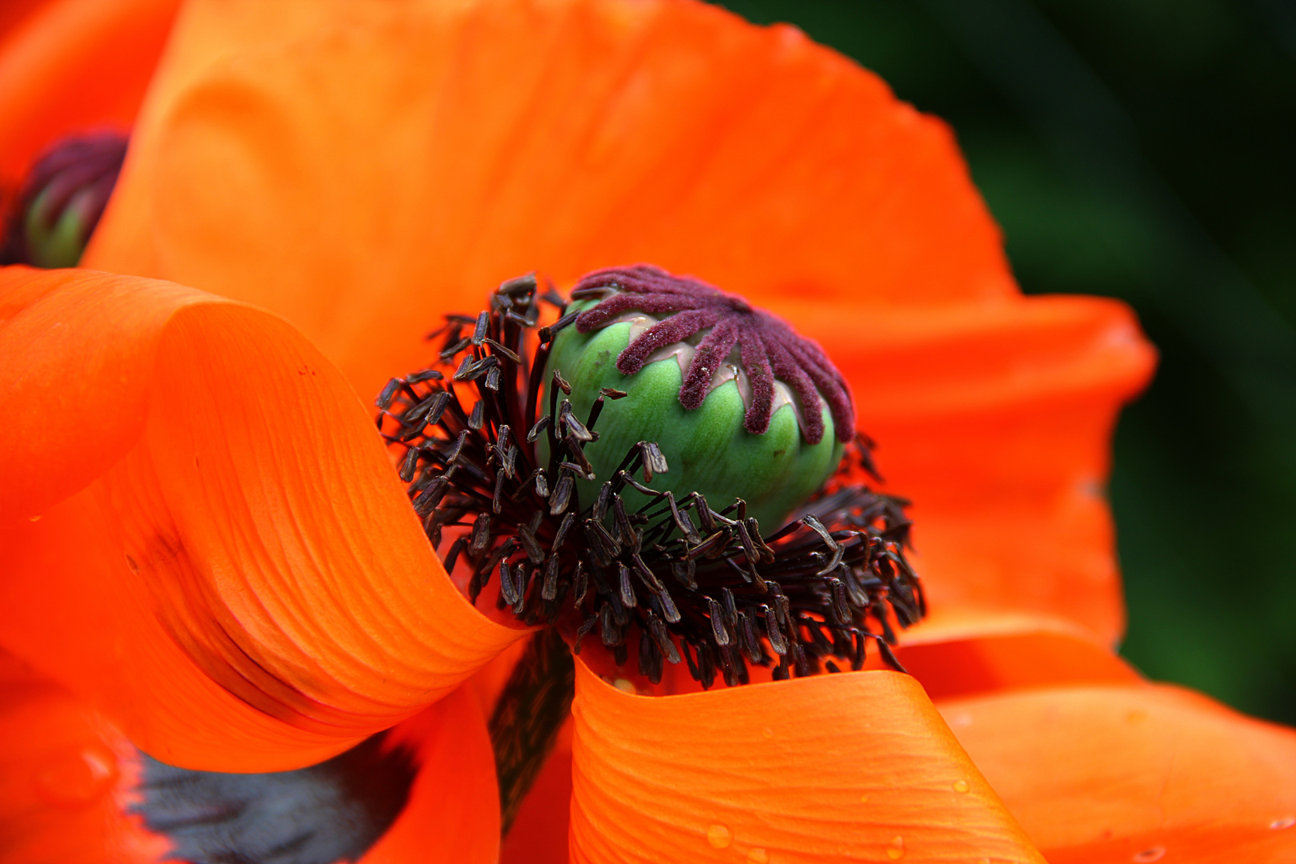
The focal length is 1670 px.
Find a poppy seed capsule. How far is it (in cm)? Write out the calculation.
Position in the image: (702, 393)
Opposite edges: (576, 320), (835, 468)
Apparent size = √((835 − 576)² + (468 − 320)²) = 298 px
True size ≈ 2.1 cm
Depth = focal length × true size / apparent size = 1670 × 2.1 / 298 = 11.8 cm
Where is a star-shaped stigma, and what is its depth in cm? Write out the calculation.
Position in the image: (719, 342)
Opposite edges: (582, 280), (854, 410)
Apparent size = √((854 − 582)² + (410 − 280)²) = 301 px
True size ≈ 2.1 cm
Depth = focal length × true size / apparent size = 1670 × 2.1 / 301 = 11.7 cm
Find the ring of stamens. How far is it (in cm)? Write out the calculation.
Position in the image: (621, 548)
Opposite edges: (376, 401), (897, 665)
Apparent size = √((897 − 376)² + (665 − 401)²) = 584 px
True size ≈ 4.1 cm
Depth = focal length × true size / apparent size = 1670 × 4.1 / 584 = 11.7 cm
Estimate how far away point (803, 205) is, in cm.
16.0
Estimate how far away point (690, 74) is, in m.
0.153
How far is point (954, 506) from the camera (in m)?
0.167
